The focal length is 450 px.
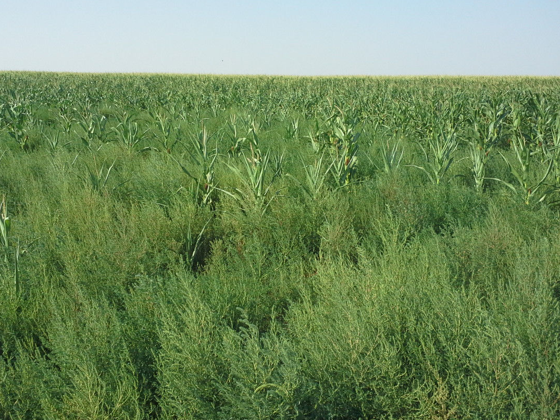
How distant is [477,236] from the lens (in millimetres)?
3441

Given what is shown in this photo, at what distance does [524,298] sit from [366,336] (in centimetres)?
92

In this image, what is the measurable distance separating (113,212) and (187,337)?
2.56 m

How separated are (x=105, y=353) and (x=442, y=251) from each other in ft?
7.75

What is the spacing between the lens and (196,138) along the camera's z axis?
5.78 meters

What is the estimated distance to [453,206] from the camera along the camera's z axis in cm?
437

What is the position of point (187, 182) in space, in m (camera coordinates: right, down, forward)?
(-1.07, -0.32, 5.22)

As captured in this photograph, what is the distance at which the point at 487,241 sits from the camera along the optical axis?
3.38 metres

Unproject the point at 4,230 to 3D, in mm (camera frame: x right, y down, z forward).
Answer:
(-2190, 159, 3599)

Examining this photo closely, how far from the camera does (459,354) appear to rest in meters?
2.07

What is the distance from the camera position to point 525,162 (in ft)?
15.2

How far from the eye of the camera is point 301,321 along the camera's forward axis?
260cm

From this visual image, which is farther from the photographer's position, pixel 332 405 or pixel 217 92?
pixel 217 92

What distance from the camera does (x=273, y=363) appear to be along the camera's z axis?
2.05 metres

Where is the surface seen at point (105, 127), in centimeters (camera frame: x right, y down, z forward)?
(-380, -179, 982)

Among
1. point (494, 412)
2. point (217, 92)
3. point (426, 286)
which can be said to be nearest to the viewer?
point (494, 412)

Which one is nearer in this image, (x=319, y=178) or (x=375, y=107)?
(x=319, y=178)

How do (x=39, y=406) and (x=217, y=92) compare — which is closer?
(x=39, y=406)

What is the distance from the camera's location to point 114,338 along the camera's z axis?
2370mm

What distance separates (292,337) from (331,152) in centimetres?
327

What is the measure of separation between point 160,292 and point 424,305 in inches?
61.9

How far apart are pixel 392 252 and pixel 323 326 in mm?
1013

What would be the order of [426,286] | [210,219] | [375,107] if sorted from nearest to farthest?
[426,286] → [210,219] → [375,107]
